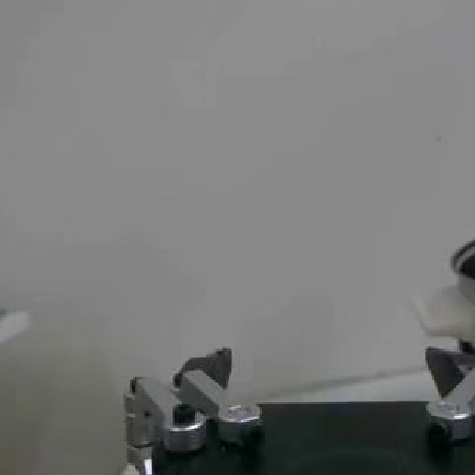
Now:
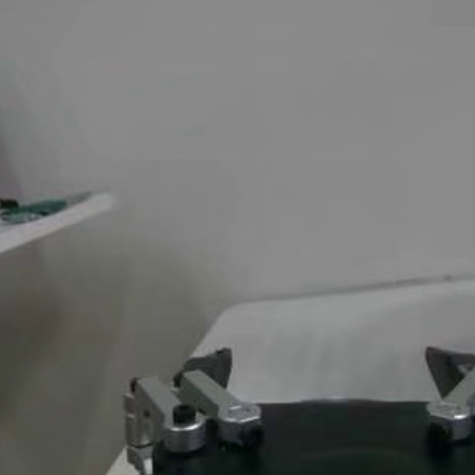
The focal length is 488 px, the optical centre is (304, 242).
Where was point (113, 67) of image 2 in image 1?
[29, 180]
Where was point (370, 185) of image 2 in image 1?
[298, 287]
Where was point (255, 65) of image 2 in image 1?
[176, 175]
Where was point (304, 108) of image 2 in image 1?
[227, 215]
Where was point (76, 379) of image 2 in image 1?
out of view
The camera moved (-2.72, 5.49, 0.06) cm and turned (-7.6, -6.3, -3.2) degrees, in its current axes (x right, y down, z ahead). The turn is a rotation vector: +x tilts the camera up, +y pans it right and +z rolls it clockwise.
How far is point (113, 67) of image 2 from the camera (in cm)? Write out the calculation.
Match in image 1: (29, 180)
Lens distortion: small
Corrected for the turn = (29, 180) rotated by (7.6, 6.3, 3.2) degrees = (95, 104)
Shift in y = 104 − 67 = 37 px
Pixels from centre = 104 − 242 = -138 px
Depth = (focal length × move down − pixels from centre × move ahead) / shift = (488 × 5.49 − (-138) × 0.06) / 37 = (2679.12 − (-8.28)) / 37 = 2687.4 / 37 = 72.6 cm
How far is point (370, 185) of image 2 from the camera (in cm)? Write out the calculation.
Match in image 1: (298, 287)
Lens distortion: small
Corrected for the turn = (298, 287) rotated by (7.6, 6.3, 3.2) degrees = (351, 223)
Shift in y = 223 − 185 = 38 px
Pixels from centre = 223 − 242 = -19 px
Depth = (focal length × move down − pixels from centre × move ahead) / shift = (488 × 5.49 − (-19) × 0.06) / 38 = (2679.12 − (-1.14)) / 38 = 2680.26 / 38 = 70.5 cm
